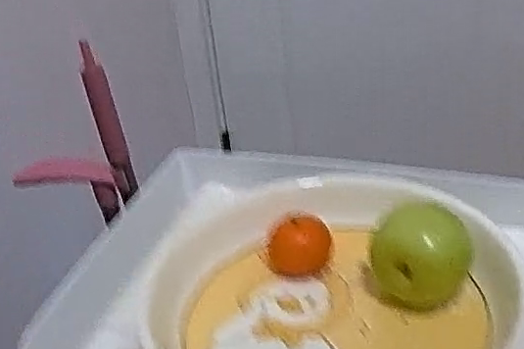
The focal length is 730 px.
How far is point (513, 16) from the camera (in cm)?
119.8
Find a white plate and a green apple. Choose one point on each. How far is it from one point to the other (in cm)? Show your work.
White plate: pixel (211, 237), depth ≈ 41.5 cm
Green apple: pixel (422, 251), depth ≈ 36.5 cm
Gap across the image ≈ 11.8 cm
Depth gap = 41.5 - 36.5 = 5.0 cm
Distance = sqrt(gap across the image^2 + depth gap^2) = sqrt(11.8^2 + 5.0^2) = 12.8 cm
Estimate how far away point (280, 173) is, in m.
0.460
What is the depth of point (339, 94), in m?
1.381
